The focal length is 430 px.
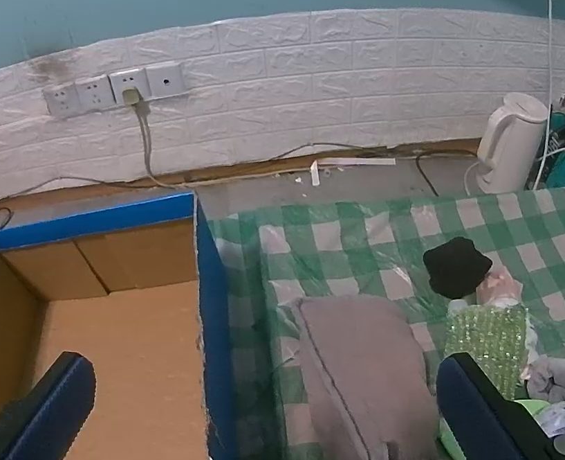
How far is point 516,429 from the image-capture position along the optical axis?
0.07 metres

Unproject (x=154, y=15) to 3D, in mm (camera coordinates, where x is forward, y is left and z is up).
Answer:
(755, 255, 436)

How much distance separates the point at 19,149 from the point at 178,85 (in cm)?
45.6

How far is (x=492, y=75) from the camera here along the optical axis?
941 millimetres

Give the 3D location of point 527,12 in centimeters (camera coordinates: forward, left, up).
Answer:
(81.1, -60.3, 52.6)

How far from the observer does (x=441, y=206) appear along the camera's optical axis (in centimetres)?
46.3

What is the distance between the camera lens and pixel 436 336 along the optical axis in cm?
37.3

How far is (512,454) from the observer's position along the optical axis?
65 mm

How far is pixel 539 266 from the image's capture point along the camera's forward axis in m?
0.42

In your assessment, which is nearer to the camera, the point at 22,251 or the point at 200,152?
the point at 22,251

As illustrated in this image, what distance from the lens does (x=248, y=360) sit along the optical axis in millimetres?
347

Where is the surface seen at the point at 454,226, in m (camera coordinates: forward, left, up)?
(0.451, -0.193, 0.004)

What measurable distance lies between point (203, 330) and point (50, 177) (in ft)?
3.17

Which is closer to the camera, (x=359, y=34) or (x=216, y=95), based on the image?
(x=359, y=34)

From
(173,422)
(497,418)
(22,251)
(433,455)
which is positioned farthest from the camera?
(22,251)

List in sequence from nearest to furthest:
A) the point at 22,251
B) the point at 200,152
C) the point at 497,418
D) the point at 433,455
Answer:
the point at 497,418 → the point at 433,455 → the point at 22,251 → the point at 200,152

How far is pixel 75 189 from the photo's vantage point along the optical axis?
1041 millimetres

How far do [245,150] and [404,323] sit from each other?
769 mm

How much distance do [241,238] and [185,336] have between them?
0.399 ft

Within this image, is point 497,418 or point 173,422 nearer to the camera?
point 497,418

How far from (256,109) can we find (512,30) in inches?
26.33

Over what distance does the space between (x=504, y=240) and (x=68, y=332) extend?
18.96 inches

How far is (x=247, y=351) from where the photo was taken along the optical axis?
35.2 cm
